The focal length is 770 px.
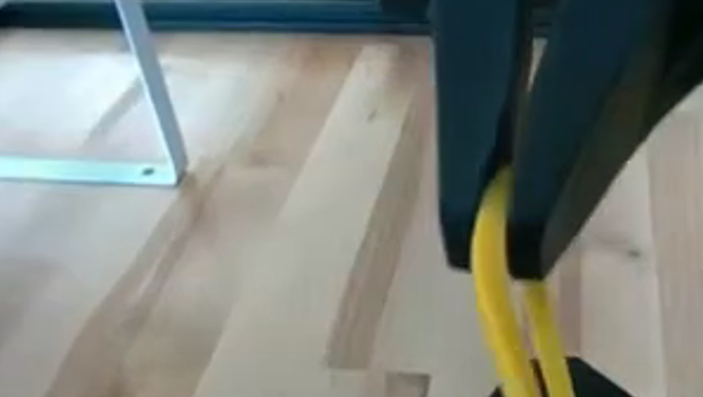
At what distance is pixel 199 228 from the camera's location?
1.233 ft

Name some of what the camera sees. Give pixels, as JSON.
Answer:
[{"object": "thin yellow rubber band", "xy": [510, 334]}]

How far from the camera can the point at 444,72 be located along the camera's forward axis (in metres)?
0.08

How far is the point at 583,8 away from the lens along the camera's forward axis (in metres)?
0.08

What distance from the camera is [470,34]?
0.277 ft

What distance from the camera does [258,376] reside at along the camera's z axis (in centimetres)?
29.6

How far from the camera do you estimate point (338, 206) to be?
1.224ft

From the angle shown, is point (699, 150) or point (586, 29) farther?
point (699, 150)

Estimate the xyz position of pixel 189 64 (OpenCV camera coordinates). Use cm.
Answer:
(-9.8, -8.2, 50.9)

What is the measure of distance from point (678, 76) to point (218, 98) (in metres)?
0.39

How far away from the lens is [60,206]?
40.6cm

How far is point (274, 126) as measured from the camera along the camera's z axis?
1.443 feet

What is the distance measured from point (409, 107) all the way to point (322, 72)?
2.80 inches

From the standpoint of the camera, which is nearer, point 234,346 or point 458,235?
point 458,235

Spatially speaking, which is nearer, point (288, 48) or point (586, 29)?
point (586, 29)

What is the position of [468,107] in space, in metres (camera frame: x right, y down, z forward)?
(0.012, -0.009, 0.080)

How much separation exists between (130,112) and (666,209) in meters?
0.30

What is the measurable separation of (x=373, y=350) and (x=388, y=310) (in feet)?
0.07
